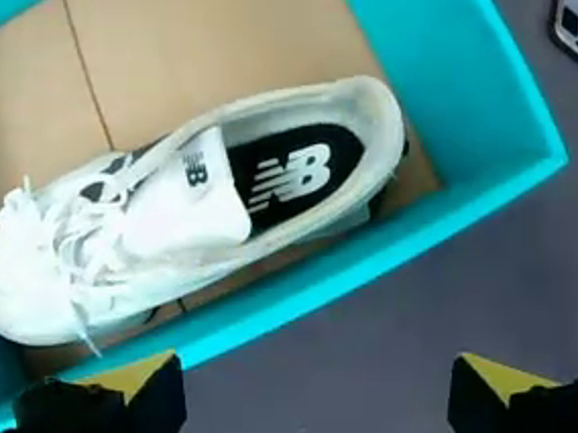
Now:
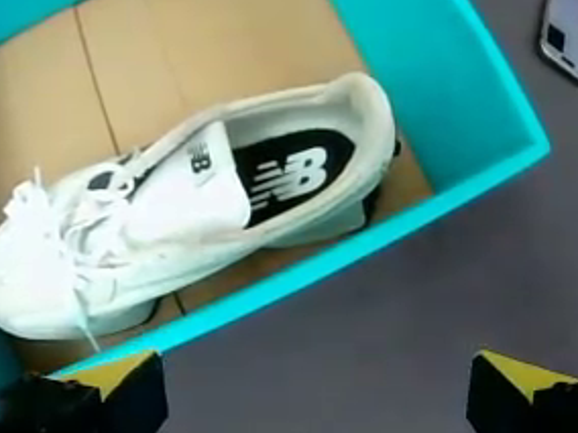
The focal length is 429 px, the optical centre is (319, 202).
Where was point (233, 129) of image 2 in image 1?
[231, 130]
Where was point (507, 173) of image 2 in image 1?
[523, 188]
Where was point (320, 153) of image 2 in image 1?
[323, 150]
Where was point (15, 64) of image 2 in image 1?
[3, 55]
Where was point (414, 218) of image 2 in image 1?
[426, 235]
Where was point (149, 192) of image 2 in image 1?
[143, 203]
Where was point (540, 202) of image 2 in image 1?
[549, 195]
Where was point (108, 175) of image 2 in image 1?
[100, 186]
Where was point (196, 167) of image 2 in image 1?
[192, 179]
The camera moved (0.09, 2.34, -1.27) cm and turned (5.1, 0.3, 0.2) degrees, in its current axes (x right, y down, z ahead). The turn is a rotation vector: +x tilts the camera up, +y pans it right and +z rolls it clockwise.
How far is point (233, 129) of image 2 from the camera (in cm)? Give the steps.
Match in image 1: (231, 130)
Lens distortion: small
Without the rotation = (231, 130) rotated by (-5.1, -0.3, -0.2) degrees = (229, 169)
Parallax in y = 169 - 129 = 40 px
Pixels from centre = 169 - 202 = -33 px
Depth = (focal length · move down - pixels from centre · move ahead) / parallax = (429 · 2.34 - (-33) · (-1.27)) / 40 = (1003.86 - 41.91) / 40 = 961.95 / 40 = 24.0 cm
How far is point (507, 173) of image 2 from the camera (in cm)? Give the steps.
Match in image 1: (523, 188)
Lens distortion: too large to triangulate
Depth by eye ≈ 19.5 cm
